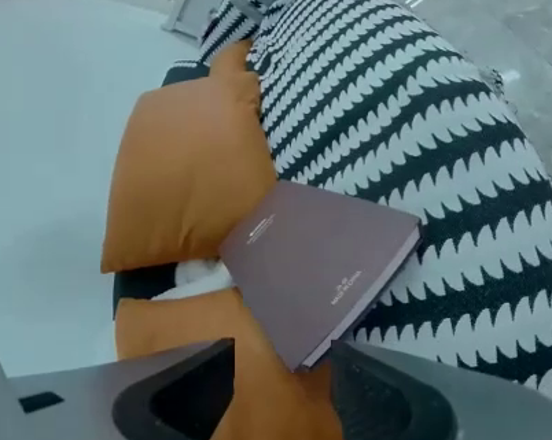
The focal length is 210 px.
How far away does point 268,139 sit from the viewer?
448 millimetres

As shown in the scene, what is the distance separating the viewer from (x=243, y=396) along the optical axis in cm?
17.8

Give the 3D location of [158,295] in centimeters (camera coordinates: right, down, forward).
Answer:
(-24.5, 15.3, 37.9)

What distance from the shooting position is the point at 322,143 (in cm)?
31.8

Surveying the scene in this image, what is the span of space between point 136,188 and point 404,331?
47.4 cm

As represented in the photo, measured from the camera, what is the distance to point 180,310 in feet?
0.936

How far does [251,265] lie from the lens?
0.815ft

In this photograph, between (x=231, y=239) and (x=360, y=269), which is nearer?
(x=360, y=269)

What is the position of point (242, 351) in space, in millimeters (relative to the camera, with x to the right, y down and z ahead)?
(-39, 149, 207)

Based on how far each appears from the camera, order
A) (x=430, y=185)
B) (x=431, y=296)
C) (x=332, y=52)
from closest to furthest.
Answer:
(x=431, y=296), (x=430, y=185), (x=332, y=52)

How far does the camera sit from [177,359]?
61mm

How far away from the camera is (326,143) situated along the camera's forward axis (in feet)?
1.029

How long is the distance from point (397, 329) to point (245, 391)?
0.173 m

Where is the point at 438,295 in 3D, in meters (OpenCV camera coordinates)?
(0.142, 0.063, 0.145)

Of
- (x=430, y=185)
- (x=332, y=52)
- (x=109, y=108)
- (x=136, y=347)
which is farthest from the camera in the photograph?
(x=109, y=108)

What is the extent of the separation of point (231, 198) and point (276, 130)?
0.597 ft

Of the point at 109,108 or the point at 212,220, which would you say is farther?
the point at 109,108

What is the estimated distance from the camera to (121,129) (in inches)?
22.24

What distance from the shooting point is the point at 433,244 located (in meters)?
0.161

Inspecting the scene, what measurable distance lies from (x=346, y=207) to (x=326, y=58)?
1.022ft

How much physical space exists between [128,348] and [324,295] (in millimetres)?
329

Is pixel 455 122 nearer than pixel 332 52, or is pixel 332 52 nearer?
pixel 455 122

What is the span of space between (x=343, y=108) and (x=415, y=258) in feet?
0.759
